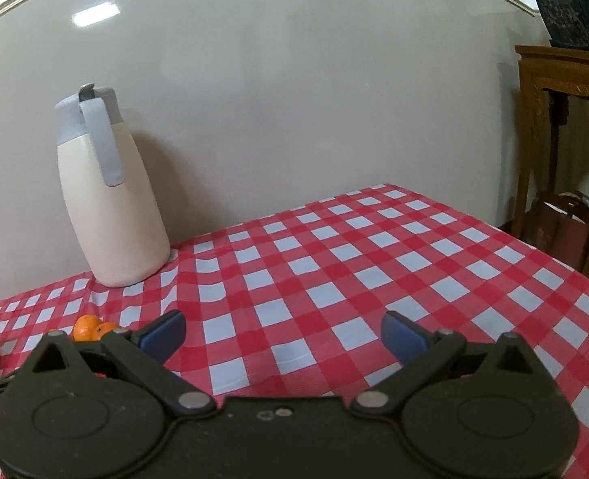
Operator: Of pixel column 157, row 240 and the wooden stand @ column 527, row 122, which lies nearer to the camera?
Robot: Pixel column 157, row 240 is closer to the camera.
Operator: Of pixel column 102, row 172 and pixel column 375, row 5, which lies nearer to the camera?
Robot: Pixel column 102, row 172 is closer to the camera.
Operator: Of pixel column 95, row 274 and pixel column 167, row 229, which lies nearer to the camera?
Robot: Pixel column 95, row 274 is closer to the camera.
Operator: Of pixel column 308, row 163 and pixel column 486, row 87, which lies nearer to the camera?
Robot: Pixel column 308, row 163 is closer to the camera.
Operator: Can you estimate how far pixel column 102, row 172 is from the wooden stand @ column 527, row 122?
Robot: Just about 0.902 m.
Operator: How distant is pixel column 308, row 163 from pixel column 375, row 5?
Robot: Somewhere around 0.363 m.
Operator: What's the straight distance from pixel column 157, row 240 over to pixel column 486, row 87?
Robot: They're about 0.849 m apart.
